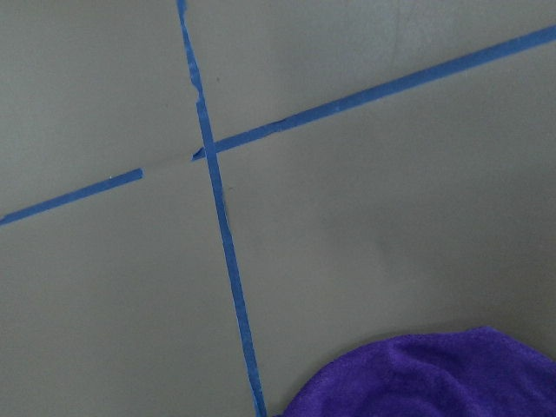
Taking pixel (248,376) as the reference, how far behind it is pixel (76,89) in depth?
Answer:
0.078 m
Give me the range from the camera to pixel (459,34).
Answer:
0.281 m
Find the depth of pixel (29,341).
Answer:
0.409 m
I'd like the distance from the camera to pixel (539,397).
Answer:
0.244 m
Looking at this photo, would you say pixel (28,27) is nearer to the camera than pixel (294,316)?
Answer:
No
